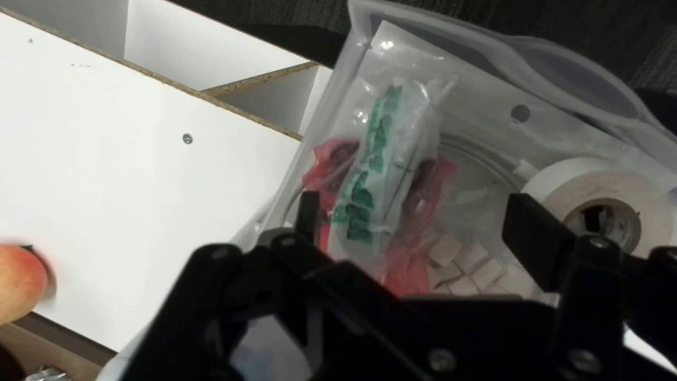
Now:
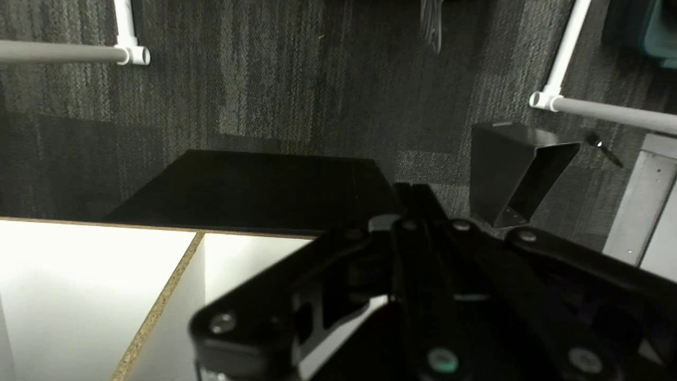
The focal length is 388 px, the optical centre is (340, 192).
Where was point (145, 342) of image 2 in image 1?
[244, 89]
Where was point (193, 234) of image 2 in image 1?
[308, 62]
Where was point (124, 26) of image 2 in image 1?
out of view
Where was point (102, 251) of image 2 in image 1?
[219, 52]
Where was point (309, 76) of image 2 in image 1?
out of view
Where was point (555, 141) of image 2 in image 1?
out of view
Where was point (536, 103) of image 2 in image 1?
out of view
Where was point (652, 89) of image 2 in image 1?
out of view
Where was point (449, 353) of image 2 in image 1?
on the gripper
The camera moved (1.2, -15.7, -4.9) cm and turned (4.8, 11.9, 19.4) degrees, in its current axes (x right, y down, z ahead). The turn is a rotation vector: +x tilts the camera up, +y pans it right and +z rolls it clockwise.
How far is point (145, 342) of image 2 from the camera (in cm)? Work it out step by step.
Same point in image 1: (244, 89)
Lens distortion: small
Corrected for the turn = (244, 89) rotated by (-4.8, -11.9, -19.4) degrees = (130, 170)
Disparity in y = 170 - 342 = -172 px
Pixels from centre = 170 - 192 = -22 px
Depth = (focal length * move down - pixels from centre * move ahead) / disparity = (388 * (-15.7) - (-22) * (-4.9)) / (-172) = (-6091.6 - 107.8) / (-172) = -6199.4 / (-172) = 36.0 cm
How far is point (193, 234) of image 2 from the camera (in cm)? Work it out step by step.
Same point in image 1: (308, 62)
Lens distortion: small
Corrected for the turn = (308, 62) rotated by (-4.8, -11.9, -19.4) degrees = (190, 123)
Disparity in y = 123 - 234 = -111 px
Pixels from centre = 123 - 192 = -69 px
Depth = (focal length * move down - pixels from centre * move ahead) / disparity = (388 * (-15.7) - (-69) * (-4.9)) / (-111) = (-6091.6 - 338.1) / (-111) = -6429.7 / (-111) = 57.9 cm
